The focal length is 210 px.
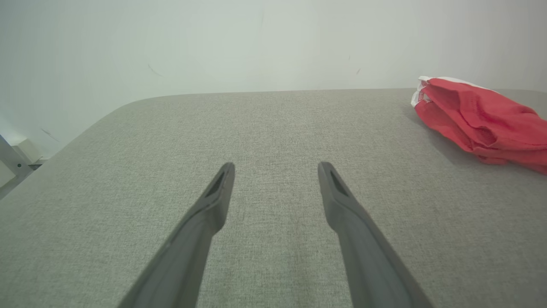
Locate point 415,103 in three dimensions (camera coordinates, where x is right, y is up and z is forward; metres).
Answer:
(0.212, 0.091, 0.307)

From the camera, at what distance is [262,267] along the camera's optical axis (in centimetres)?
16.5

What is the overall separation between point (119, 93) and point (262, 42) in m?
0.466

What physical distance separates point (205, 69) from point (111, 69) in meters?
0.273

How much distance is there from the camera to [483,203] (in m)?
0.196

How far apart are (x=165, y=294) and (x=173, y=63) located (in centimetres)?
66.7

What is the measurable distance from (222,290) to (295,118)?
24.5 cm

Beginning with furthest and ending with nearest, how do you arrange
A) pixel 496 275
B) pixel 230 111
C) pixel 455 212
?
pixel 230 111 > pixel 455 212 > pixel 496 275

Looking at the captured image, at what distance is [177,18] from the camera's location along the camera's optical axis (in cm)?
51.5

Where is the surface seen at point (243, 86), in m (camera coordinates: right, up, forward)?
(-0.091, 0.234, 0.623)

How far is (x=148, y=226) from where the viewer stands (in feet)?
0.629

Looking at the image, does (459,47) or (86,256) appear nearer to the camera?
(86,256)

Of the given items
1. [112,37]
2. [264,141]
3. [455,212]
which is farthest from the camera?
[112,37]

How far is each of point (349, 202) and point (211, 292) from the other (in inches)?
5.22

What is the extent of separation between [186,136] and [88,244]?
0.170 metres

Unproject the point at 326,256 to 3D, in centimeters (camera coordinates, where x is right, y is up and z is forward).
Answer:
(4.3, -7.6, 16.9)

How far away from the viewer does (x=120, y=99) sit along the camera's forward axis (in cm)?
63.6

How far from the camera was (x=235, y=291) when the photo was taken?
0.505 ft

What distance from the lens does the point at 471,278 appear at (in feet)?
0.503

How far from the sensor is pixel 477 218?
0.608 feet

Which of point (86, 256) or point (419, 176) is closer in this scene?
point (86, 256)

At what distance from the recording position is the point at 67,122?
2.223 feet

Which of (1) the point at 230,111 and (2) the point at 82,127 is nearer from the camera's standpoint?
(1) the point at 230,111
